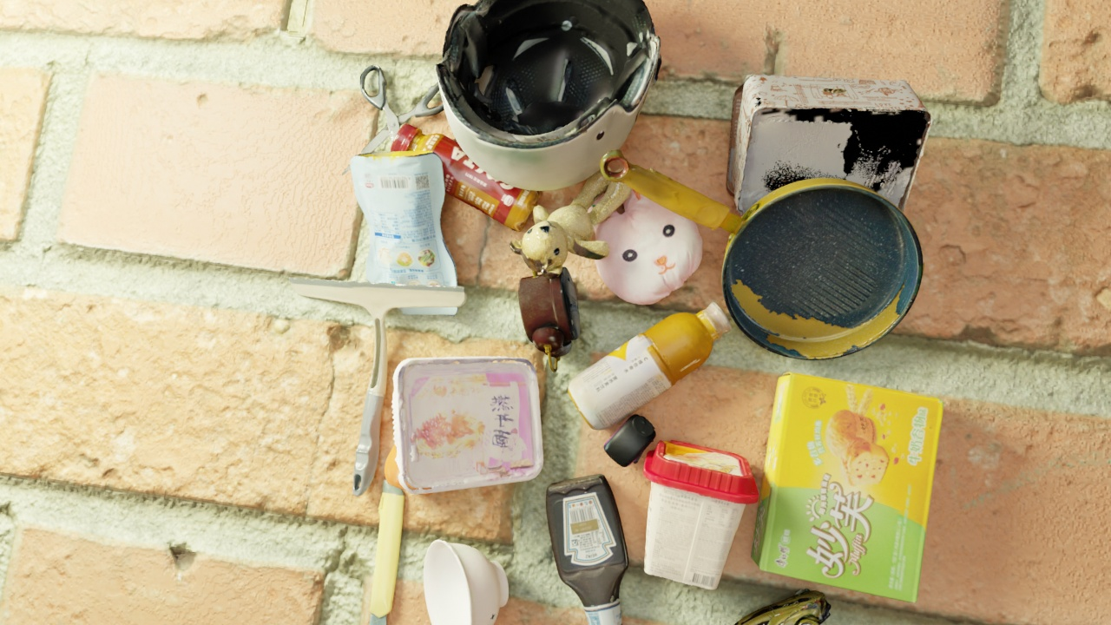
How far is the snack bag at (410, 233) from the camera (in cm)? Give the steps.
Opposite edges: (394, 152), (416, 314)
Physical size ≈ 18.7 cm
Size in pixels = √((416 − 394)² + (314 − 152)²) = 163 px
Focal length ≈ 800 px
Distance from the camera = focal length × physical size / size in pixels = 800 × 18.7 / 163 = 91.8 cm
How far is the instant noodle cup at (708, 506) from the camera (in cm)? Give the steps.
Opposite edges: (701, 446), (701, 588)
Physical size ≈ 14.8 cm
Size in pixels = 588 − 446 = 142 px
Distance from the camera = focal length × physical size / size in pixels = 800 × 14.8 / 142 = 83.4 cm
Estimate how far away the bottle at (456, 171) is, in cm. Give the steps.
Opposite edges: (397, 133), (529, 215)
Physical size ≈ 17.9 cm
Size in pixels = √((529 − 397)² + (215 − 133)²) = 155 px
Distance from the camera = focal length × physical size / size in pixels = 800 × 17.9 / 155 = 92.4 cm
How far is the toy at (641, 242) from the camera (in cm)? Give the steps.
Opposite edges: (690, 219), (614, 294)
Physical size ≈ 12.0 cm
Size in pixels = √((690 − 614)² + (294 − 219)²) = 107 px
Distance from the camera = focal length × physical size / size in pixels = 800 × 12.0 / 107 = 89.7 cm
